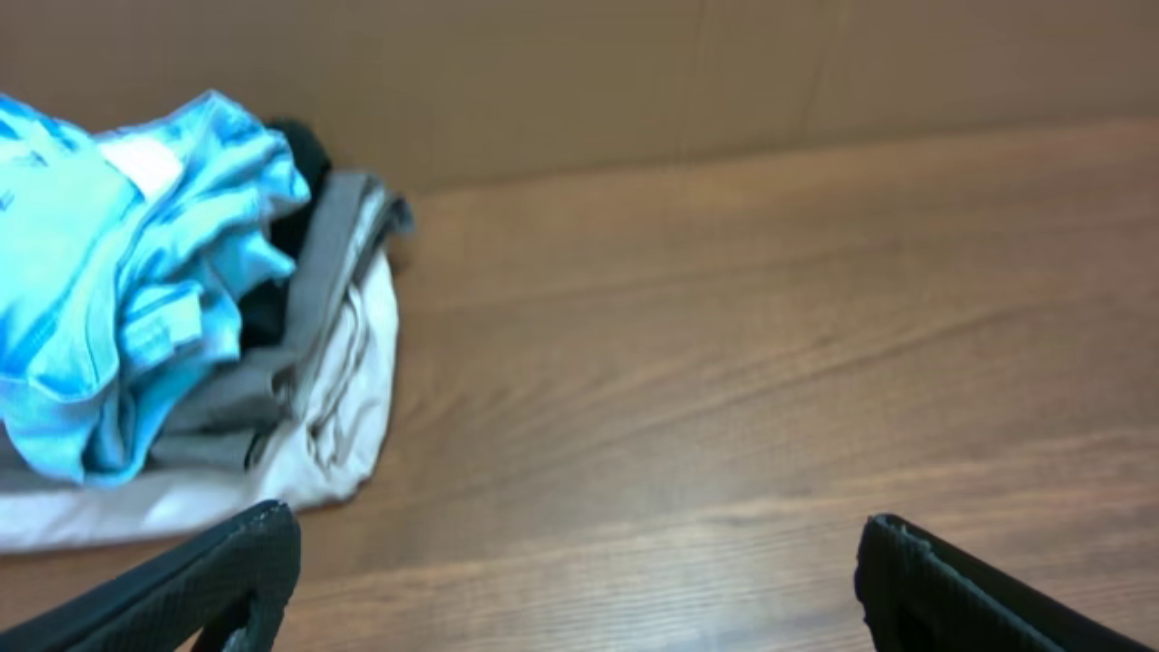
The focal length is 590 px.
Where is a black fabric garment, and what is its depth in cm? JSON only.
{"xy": [263, 305], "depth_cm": 34.7}
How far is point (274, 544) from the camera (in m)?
0.088
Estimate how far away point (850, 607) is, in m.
0.348
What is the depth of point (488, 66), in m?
0.516
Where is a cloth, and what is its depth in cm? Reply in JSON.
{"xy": [142, 201], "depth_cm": 29.3}
